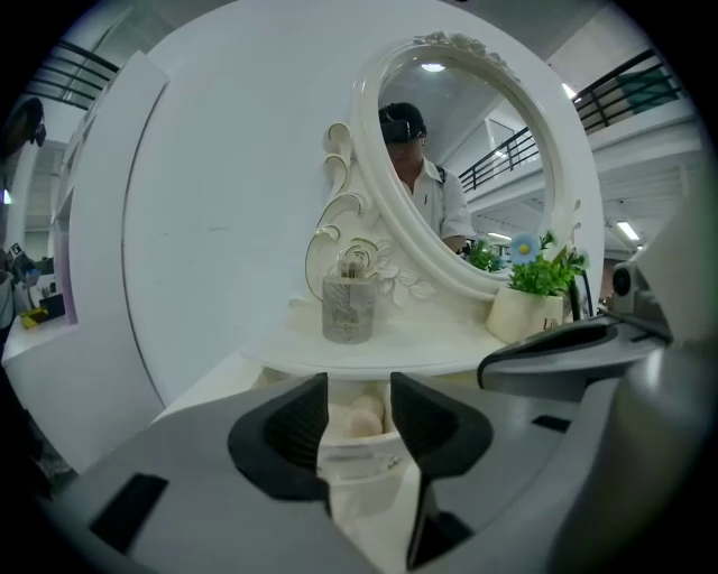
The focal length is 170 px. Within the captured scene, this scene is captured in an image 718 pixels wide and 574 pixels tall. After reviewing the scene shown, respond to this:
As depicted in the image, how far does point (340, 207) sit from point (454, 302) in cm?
24.9

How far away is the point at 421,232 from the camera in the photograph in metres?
0.24

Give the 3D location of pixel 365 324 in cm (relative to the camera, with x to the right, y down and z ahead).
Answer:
(0.7, 4.3, 19.8)

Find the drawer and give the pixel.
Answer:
[361,461]

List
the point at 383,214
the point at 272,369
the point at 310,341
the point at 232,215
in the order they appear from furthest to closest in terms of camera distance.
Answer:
the point at 232,215 → the point at 383,214 → the point at 310,341 → the point at 272,369

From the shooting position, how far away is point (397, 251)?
0.860 ft

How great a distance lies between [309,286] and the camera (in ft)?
0.87

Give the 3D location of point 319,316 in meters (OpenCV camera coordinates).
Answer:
(-0.062, 0.044, 0.260)

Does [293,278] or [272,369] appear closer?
[272,369]

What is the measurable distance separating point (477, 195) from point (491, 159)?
96.8 centimetres

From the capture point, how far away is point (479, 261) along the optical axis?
1.152 ft

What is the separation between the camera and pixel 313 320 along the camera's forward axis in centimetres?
25.2

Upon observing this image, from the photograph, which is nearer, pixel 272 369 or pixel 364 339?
pixel 272 369

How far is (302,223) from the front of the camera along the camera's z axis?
28.3cm

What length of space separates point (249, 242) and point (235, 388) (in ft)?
0.90

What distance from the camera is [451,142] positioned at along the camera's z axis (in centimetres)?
313.5

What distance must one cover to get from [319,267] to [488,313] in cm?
31.3

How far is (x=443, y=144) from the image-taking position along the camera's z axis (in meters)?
3.30
